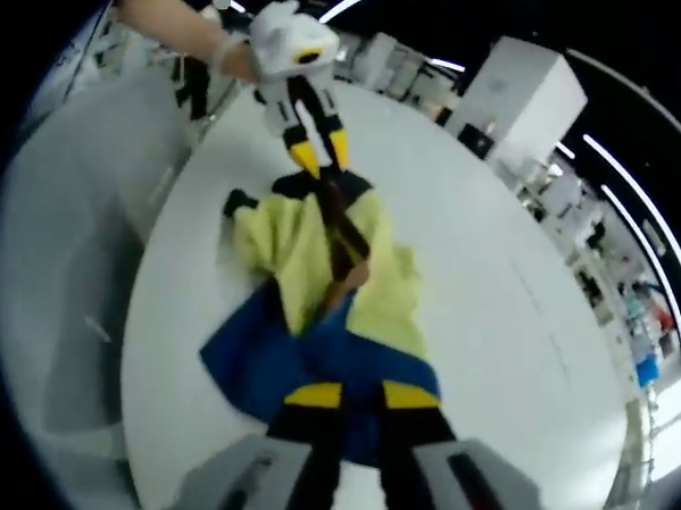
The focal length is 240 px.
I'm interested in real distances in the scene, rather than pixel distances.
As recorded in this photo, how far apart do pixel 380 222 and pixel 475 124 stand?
120.48 inches

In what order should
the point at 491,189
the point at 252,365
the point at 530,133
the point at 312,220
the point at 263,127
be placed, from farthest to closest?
the point at 530,133, the point at 491,189, the point at 263,127, the point at 312,220, the point at 252,365

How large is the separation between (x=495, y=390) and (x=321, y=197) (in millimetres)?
276

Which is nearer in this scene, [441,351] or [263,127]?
[441,351]

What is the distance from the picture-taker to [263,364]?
0.126 meters

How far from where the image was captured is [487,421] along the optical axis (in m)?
0.158

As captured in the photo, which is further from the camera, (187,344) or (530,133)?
(530,133)

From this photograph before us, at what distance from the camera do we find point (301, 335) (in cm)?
14.0

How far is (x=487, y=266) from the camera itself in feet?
1.104

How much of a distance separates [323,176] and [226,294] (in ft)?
0.521

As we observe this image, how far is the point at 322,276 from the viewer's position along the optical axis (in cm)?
17.4

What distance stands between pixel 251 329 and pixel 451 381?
0.586ft

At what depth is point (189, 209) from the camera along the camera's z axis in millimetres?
213

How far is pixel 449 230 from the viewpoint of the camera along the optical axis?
36.3 cm

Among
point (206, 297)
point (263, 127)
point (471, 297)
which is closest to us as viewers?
point (206, 297)

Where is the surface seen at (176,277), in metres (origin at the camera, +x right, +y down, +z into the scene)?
(-0.135, 0.016, 0.163)

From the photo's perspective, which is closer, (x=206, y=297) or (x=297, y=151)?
(x=206, y=297)

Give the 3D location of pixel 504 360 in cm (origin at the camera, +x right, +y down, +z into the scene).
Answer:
(19.5, 12.5, 21.7)

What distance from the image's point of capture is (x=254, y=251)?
0.186m

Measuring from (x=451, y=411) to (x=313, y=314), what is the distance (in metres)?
0.150

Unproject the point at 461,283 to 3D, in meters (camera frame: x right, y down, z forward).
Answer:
(0.155, 0.035, 0.279)

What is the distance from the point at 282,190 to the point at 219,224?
0.077m

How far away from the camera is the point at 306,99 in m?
0.240
